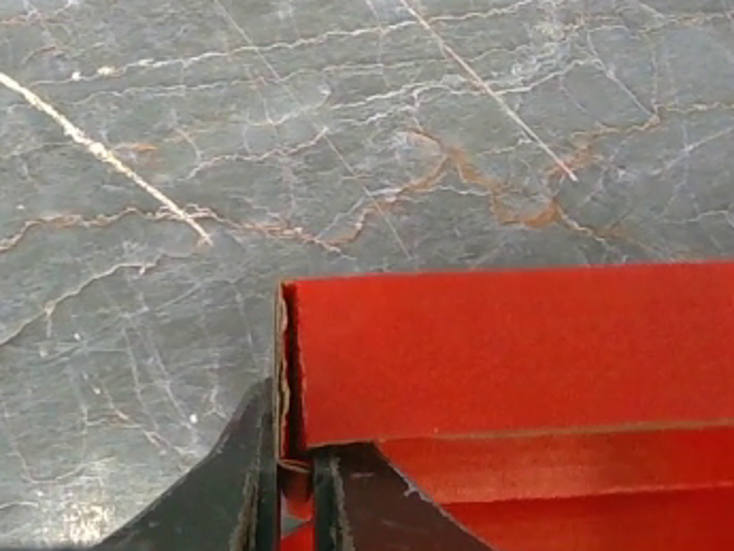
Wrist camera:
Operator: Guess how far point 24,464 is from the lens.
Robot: 17.4 centimetres
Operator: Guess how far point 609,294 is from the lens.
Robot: 11.2 centimetres
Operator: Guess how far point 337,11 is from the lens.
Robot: 21.1 centimetres
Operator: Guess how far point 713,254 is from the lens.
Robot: 20.5 centimetres
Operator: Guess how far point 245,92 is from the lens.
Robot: 20.2 centimetres
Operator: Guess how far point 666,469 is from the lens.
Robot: 18.3 centimetres
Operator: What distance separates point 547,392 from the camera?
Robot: 10.7 centimetres
